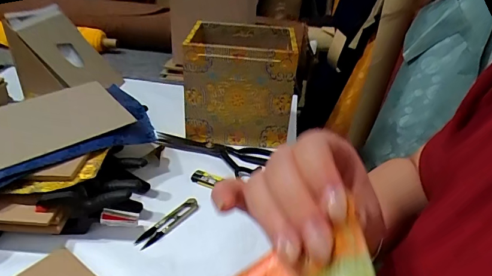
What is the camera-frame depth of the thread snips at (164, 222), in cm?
48.6
